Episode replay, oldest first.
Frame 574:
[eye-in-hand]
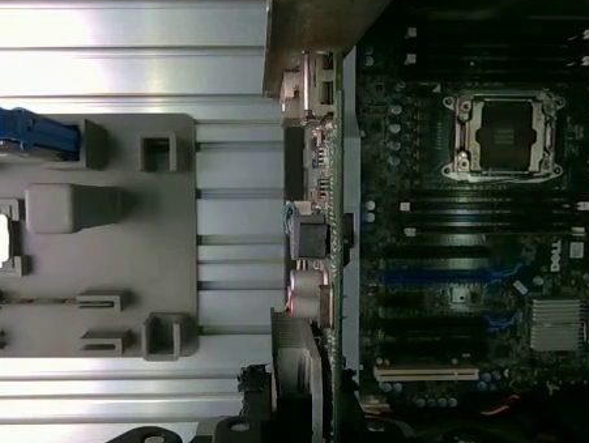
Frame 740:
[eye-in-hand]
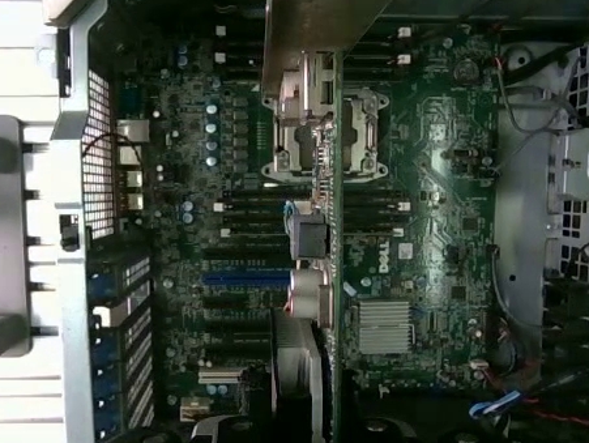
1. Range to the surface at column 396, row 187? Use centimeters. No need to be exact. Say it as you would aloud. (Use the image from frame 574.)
forty-three centimetres
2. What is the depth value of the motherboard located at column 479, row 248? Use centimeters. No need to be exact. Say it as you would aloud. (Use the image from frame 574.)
forty-four centimetres
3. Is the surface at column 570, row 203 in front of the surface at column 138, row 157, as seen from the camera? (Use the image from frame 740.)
no
